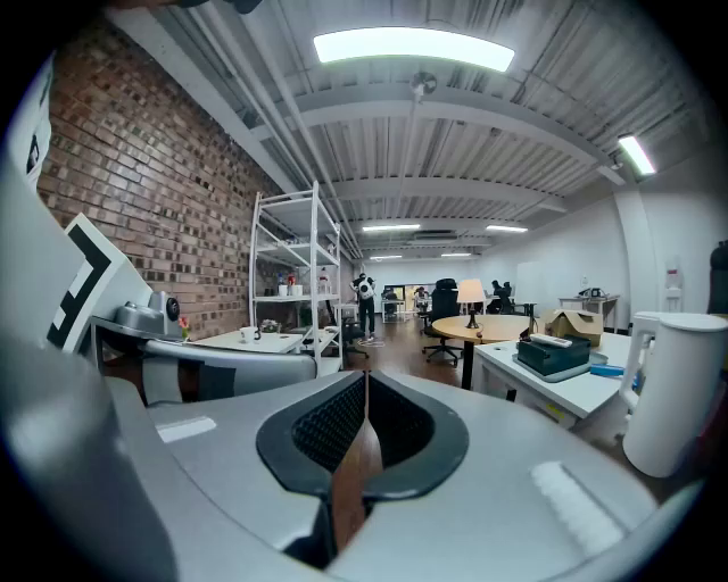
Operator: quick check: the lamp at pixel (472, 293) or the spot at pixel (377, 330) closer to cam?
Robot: The lamp at pixel (472, 293), it seems.
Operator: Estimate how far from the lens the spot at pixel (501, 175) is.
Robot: The depth is 7.4 ft.
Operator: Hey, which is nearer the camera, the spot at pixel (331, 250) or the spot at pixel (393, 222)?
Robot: The spot at pixel (331, 250) is nearer.
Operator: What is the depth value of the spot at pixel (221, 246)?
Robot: Maybe 3.5 ft.
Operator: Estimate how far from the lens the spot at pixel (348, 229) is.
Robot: Roughly 12.9 ft.
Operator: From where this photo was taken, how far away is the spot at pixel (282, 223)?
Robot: I'd say 5.9 ft.
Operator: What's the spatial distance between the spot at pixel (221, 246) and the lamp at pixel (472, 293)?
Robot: About 6.2 ft, straight-line.
